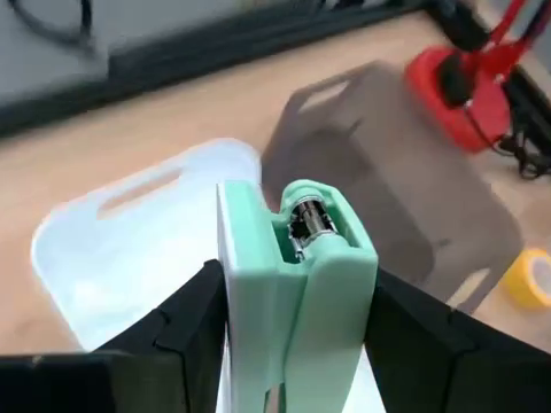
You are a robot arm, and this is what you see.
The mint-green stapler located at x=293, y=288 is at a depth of 8.3 cm.
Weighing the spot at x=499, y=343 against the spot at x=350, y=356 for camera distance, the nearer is the spot at x=499, y=343.
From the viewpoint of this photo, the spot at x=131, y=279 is 25.0 cm away.
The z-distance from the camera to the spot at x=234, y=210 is 9.7 cm.
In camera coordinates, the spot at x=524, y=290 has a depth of 38.2 cm.
